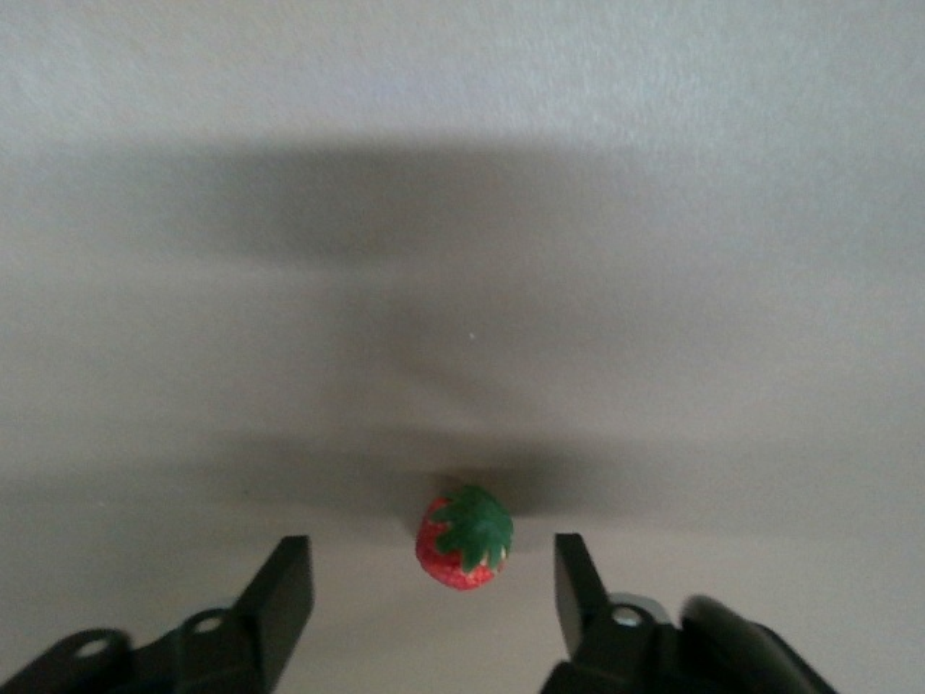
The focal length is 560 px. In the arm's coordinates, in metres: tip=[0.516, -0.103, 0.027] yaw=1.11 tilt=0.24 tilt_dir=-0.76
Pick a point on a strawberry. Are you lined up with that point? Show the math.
Strawberry: at (467, 528)
Spot straight below the gripper: (437, 506)
Offset right in the picture ≈ 0.011 m
Offset up in the picture ≈ -0.004 m
Picture right, in the arm's axes = (cos(yaw), sin(yaw)) = (cos(1.11), sin(1.11)) = (0.445, 0.896)
Picture up, in the arm's axes = (-sin(yaw), cos(yaw)) = (-0.896, 0.445)
Move = offset right × picture right + offset up × picture up = 0.011 × (0.445, 0.896) + (-0.004) × (-0.896, 0.445) = (0.008, 0.008) m
Goal = tip + move = (0.516, -0.103) + (0.008, 0.008) = (0.524, -0.095) m
Distance to move = √(0.008² + 0.008²) = 0.011 m
Lined up (within 0.02 m)? 0.011 < 0.02, so yes
